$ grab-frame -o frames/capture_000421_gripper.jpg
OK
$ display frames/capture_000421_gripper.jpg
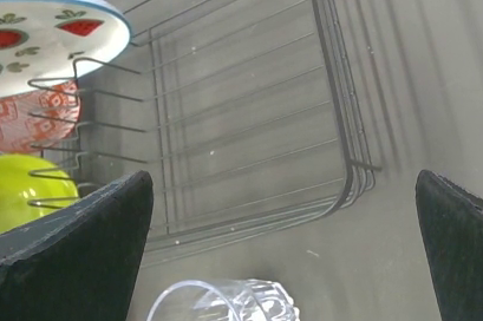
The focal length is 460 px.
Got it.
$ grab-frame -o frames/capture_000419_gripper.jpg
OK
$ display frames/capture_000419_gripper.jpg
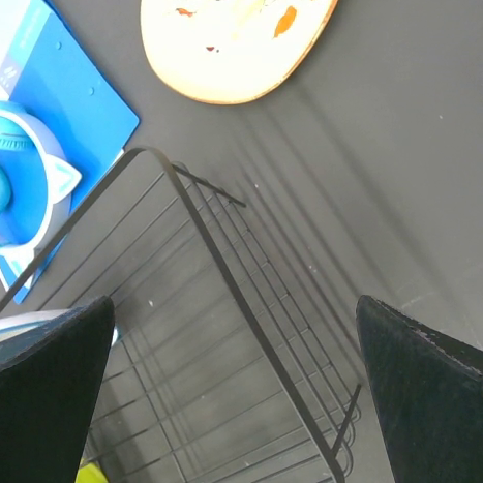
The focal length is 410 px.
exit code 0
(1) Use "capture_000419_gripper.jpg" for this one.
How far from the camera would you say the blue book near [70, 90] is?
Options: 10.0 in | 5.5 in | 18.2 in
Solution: 18.2 in
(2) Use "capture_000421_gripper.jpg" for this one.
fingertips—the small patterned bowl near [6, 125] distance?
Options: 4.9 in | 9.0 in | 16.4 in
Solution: 16.4 in
